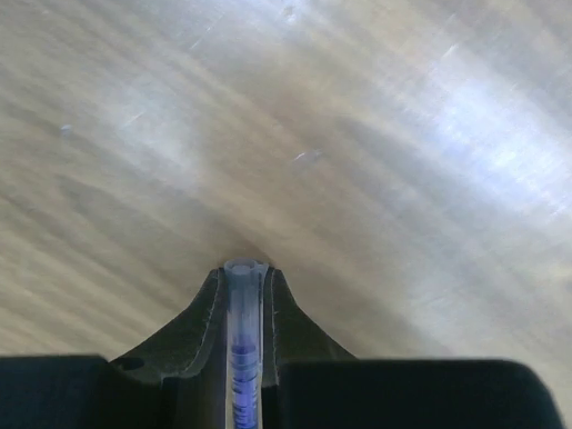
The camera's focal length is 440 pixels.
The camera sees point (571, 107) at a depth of 0.136m.
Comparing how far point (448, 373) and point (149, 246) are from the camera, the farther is point (149, 246).
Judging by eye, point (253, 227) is 0.146m from the camera.
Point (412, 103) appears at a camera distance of 0.135m.
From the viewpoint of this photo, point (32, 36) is 0.126m away.
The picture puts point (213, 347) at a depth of 0.089m.
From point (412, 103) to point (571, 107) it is 0.049m.
